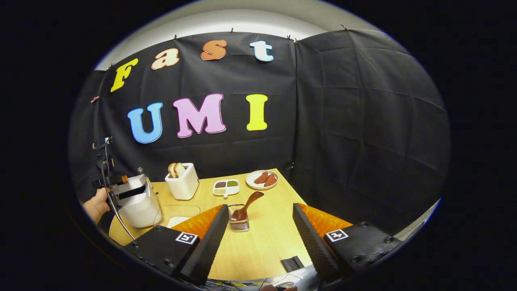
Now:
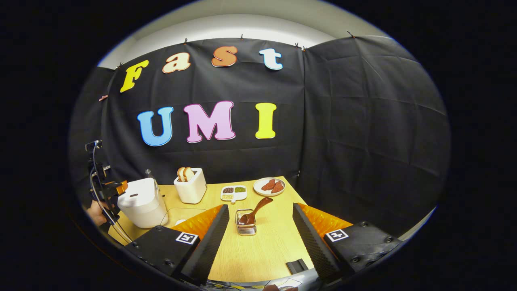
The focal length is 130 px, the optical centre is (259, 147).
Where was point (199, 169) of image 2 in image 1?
[190, 164]
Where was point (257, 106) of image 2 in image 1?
[248, 97]
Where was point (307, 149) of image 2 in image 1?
[300, 141]
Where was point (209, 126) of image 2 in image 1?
[198, 120]
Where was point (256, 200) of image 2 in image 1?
[248, 194]
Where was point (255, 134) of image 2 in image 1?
[246, 126]
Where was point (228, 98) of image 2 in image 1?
[217, 90]
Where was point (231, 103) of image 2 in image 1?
[221, 96]
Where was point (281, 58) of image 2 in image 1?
[272, 50]
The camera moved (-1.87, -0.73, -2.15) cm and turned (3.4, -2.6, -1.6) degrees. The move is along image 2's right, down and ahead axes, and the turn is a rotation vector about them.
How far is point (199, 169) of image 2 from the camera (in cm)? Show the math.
In image 1: (190, 164)
Lens distortion: too large to triangulate
Estimated depth ~ 73.5 cm
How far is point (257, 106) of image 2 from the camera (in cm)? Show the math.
In image 1: (248, 97)
Lens distortion: too large to triangulate
Estimated depth ~ 91.5 cm
